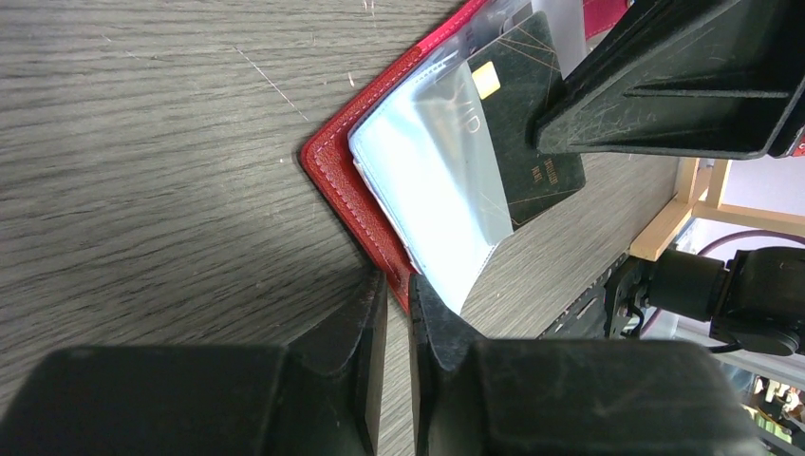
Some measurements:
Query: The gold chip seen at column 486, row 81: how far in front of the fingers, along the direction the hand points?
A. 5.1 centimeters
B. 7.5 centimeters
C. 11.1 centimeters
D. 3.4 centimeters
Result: A. 5.1 centimeters
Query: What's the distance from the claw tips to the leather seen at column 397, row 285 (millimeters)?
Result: 4 millimeters.
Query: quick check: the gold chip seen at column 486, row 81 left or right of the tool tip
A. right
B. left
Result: A. right
